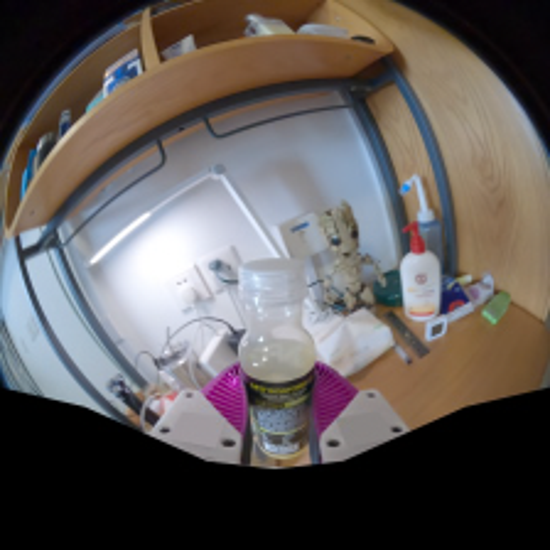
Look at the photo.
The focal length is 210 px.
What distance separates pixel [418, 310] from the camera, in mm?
roughly 332 mm
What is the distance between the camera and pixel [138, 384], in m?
roughly 0.474 m
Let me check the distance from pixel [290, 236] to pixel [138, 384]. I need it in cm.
roughly 60.0 cm
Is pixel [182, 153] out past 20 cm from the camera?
yes
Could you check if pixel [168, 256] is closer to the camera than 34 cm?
no
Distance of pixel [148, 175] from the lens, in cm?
roughly 27.5 cm
